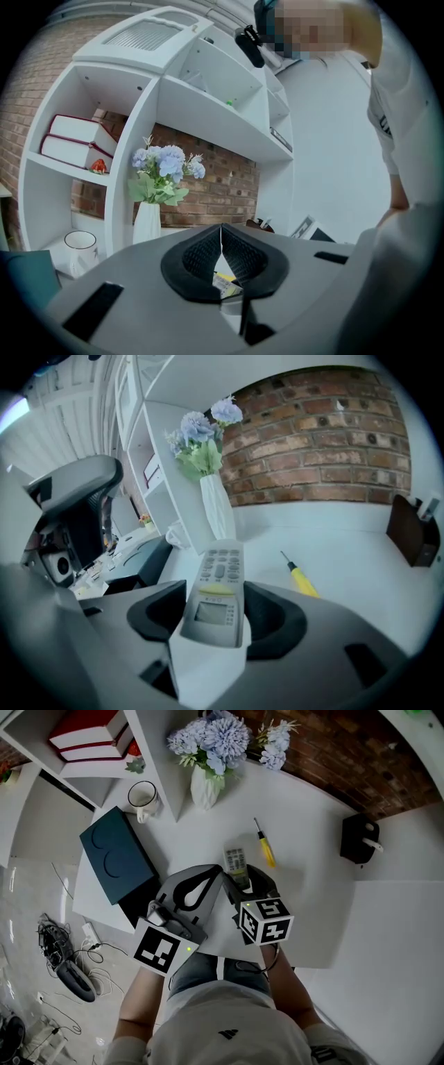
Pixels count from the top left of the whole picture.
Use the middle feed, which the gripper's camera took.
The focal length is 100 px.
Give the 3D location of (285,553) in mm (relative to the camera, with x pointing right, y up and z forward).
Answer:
(172, -51, 226)

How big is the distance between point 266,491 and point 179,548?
1.386ft

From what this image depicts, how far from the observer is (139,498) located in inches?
58.82

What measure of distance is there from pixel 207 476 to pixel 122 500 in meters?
2.476

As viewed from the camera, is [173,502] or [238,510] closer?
[173,502]

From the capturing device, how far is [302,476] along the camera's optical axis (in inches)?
10.72

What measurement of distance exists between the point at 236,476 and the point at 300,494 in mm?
268

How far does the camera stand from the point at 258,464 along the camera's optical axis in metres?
0.350

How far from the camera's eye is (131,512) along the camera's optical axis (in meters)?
1.869

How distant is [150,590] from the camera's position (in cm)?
6.1

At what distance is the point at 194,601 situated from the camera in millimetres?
80

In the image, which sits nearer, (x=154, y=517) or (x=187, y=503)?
(x=187, y=503)

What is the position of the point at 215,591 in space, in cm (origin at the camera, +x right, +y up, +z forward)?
(0.1, -5.3, 8.6)

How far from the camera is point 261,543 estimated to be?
0.289 m

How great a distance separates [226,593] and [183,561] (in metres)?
0.269

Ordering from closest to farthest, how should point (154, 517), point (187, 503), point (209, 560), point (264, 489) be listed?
1. point (209, 560)
2. point (187, 503)
3. point (264, 489)
4. point (154, 517)

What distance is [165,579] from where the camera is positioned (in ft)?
0.853
